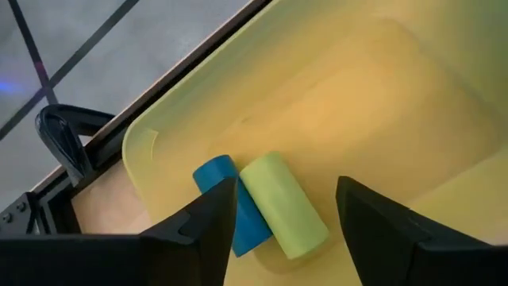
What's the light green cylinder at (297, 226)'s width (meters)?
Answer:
Close to 0.028 m.
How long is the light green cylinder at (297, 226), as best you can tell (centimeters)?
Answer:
It's about 6.0 cm long.
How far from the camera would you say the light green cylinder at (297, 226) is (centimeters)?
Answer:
I'd say 14.4 cm.
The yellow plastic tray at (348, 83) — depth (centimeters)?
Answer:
Roughly 17.0 cm.
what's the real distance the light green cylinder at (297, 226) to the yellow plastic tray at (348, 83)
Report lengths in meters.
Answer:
About 0.098 m, straight-line.
